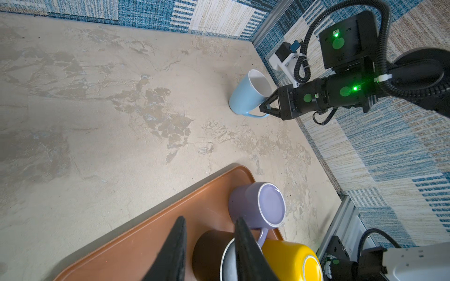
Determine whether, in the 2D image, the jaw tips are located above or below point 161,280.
above
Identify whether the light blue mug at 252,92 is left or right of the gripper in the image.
right
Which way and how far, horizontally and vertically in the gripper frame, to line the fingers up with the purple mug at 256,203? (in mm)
right by 76 mm, then down by 141 mm
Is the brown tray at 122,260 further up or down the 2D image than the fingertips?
down
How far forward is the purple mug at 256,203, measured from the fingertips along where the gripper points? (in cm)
14.0 cm
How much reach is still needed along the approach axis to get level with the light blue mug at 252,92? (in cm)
33.8 cm
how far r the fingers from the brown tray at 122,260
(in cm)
22.9 cm
